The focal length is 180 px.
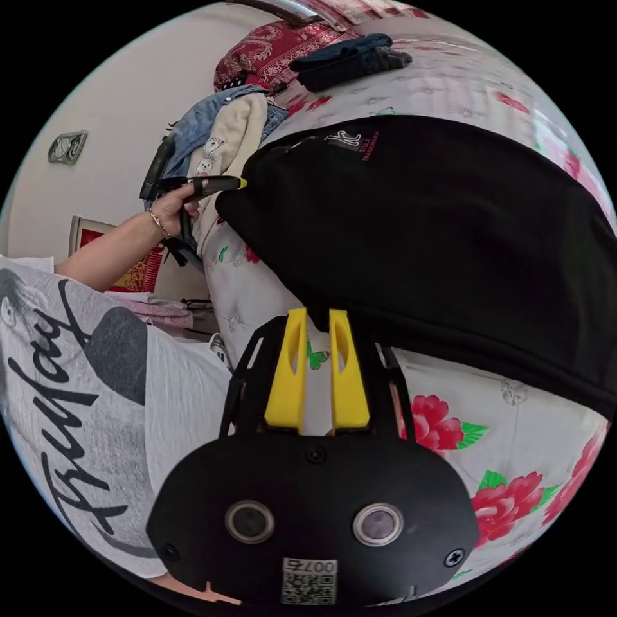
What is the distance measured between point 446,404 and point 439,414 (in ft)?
0.033

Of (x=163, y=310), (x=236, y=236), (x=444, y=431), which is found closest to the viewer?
(x=444, y=431)

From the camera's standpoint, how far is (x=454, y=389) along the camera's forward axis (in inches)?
4.34

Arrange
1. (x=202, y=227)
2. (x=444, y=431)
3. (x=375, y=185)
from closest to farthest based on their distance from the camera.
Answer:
(x=444, y=431), (x=375, y=185), (x=202, y=227)

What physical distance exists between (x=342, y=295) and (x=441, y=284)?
85mm

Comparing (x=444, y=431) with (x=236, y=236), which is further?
(x=236, y=236)

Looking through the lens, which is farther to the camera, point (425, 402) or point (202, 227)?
point (202, 227)

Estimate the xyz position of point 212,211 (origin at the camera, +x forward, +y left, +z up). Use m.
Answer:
(0.449, 0.300, 0.317)

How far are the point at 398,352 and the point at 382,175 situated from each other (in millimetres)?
188

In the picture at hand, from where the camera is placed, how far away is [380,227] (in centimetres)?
15.2

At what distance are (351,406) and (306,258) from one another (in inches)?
6.10

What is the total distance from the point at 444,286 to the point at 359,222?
0.332 feet

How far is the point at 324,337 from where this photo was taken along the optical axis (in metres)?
0.189

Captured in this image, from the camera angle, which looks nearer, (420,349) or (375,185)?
(420,349)

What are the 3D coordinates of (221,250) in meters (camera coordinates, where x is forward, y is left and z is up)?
(0.382, 0.212, 0.154)

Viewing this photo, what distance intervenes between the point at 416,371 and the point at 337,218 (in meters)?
0.167

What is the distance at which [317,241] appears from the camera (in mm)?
181

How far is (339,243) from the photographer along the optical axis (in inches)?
6.67

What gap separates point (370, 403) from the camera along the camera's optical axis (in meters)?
0.064

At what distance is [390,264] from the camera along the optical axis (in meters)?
0.144

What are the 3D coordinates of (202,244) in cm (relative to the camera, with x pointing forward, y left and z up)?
(49.8, 35.0, 22.9)

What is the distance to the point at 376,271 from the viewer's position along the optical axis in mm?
148

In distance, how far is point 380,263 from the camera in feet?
0.485
